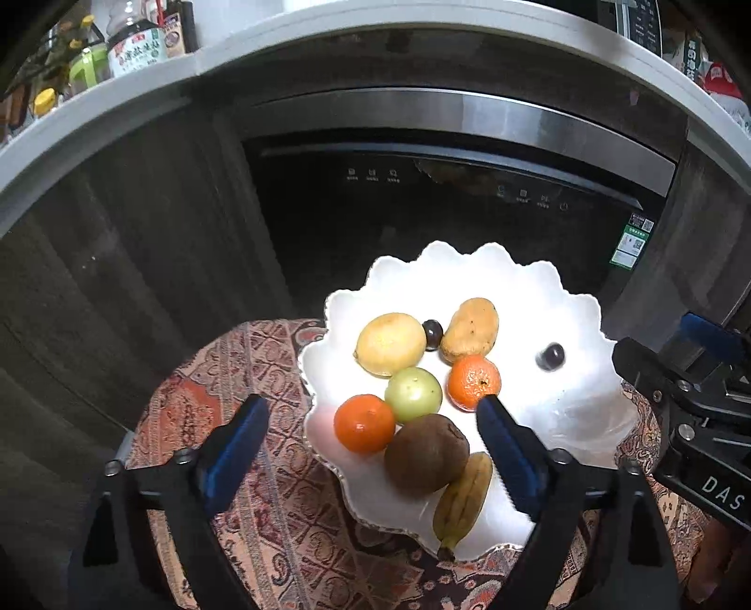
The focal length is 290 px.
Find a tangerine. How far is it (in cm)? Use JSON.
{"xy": [364, 420], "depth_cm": 19.4}
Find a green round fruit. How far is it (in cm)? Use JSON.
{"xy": [413, 392], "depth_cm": 21.1}
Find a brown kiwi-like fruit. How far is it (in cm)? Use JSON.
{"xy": [426, 456], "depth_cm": 16.7}
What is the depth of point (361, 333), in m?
0.24
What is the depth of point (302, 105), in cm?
27.9
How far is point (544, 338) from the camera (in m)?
0.26
